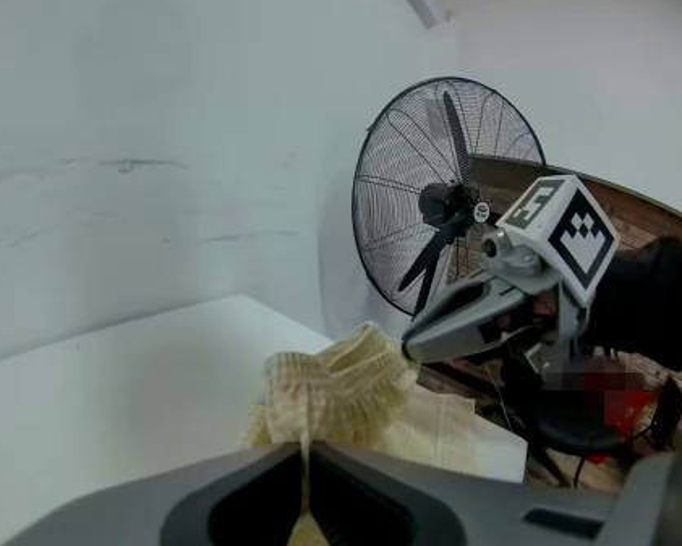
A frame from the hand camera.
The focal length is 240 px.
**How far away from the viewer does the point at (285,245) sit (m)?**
0.673 m

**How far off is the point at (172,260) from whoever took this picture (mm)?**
426 mm

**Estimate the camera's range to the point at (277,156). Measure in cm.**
60.0 cm

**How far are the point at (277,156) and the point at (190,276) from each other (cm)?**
36.7 cm

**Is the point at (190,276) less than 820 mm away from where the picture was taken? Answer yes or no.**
Yes

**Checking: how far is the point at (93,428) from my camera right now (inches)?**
5.8 in

